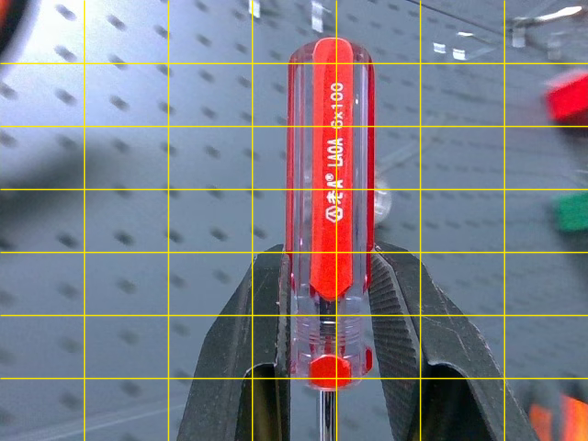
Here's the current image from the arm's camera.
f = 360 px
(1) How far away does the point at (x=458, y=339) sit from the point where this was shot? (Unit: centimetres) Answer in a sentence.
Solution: By my estimate, the point at (x=458, y=339) is 6.2 centimetres from the camera.
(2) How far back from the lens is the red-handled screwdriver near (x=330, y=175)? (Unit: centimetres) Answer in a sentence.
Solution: The red-handled screwdriver near (x=330, y=175) sits 8.8 centimetres from the camera.
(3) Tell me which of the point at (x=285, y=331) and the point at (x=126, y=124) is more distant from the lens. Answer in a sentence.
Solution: Of the pair the point at (x=285, y=331) and the point at (x=126, y=124), the one farther out is the point at (x=126, y=124).
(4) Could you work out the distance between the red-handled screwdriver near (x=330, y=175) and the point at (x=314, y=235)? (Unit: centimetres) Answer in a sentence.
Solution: The real-world distance between the red-handled screwdriver near (x=330, y=175) and the point at (x=314, y=235) is approximately 1.5 centimetres.
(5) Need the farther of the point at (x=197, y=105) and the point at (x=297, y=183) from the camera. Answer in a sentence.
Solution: Of the point at (x=197, y=105) and the point at (x=297, y=183), the camera is farther from the point at (x=197, y=105).
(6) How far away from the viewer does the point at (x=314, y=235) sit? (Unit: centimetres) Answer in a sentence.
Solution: The image puts the point at (x=314, y=235) at a depth of 8.8 centimetres.
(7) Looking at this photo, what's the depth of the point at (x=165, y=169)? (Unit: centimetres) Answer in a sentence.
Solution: The camera is separated from the point at (x=165, y=169) by 20.8 centimetres.
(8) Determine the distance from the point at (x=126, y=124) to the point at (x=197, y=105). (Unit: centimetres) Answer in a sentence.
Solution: The distance of the point at (x=126, y=124) from the point at (x=197, y=105) is about 4.4 centimetres.
